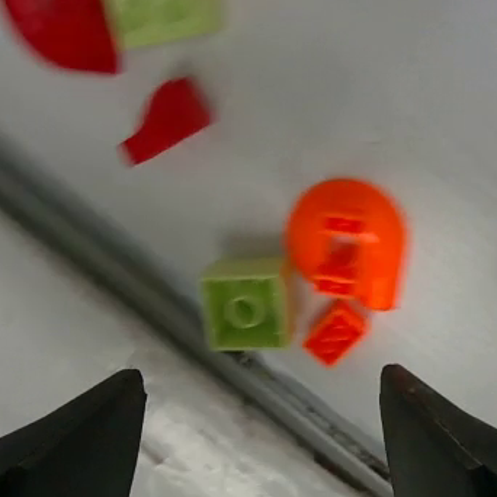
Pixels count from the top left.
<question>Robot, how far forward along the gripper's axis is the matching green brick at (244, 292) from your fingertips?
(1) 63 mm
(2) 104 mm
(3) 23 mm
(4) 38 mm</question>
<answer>(1) 63 mm</answer>
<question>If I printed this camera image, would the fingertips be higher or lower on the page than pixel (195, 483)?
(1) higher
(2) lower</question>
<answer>(1) higher</answer>
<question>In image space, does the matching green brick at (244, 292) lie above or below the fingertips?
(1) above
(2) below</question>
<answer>(1) above</answer>
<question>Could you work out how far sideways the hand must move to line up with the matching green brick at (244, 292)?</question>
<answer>9 mm to the left</answer>
